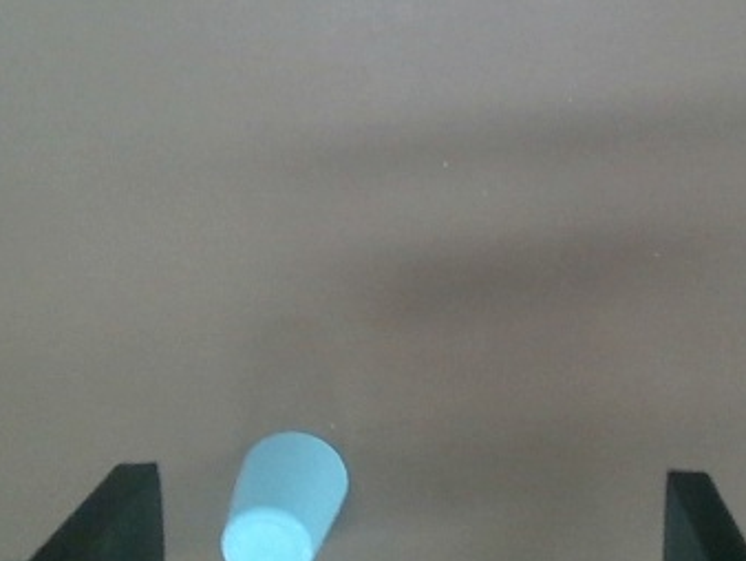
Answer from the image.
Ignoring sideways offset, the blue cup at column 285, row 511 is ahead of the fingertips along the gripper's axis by 339 mm.
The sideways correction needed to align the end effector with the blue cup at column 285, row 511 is 104 mm to the left.
